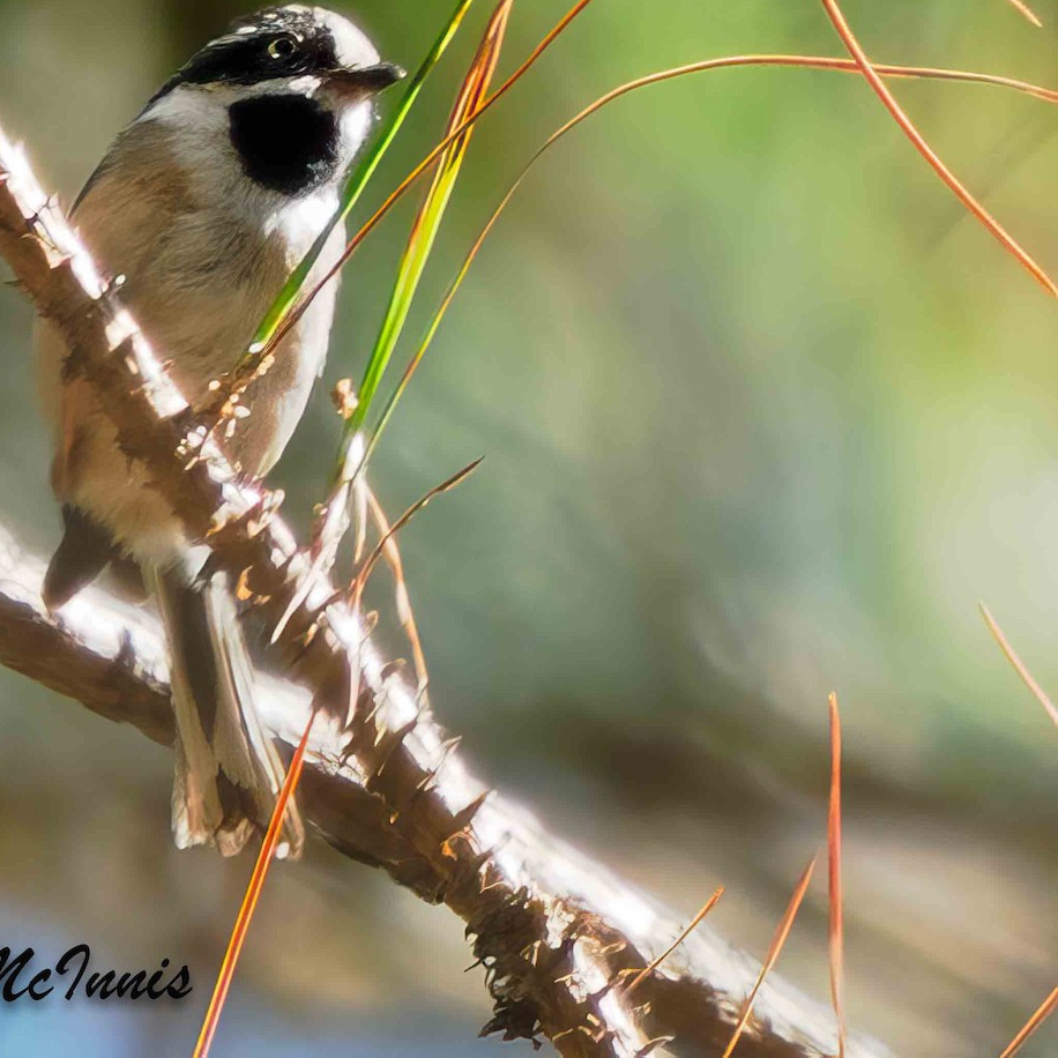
Does the point at x=721, y=265 sit beyond the 59 cm mark from the camera? -> No
Give me the depth of the small bird. Measure in centimeters. Roughly is fine. Tell me briefly. -> 24 cm.
Tell me the distance from the camera to the point at x=596, y=29. Measure in centimeters. Roughly is fine. Tell me briefly. -> 27 cm or so.
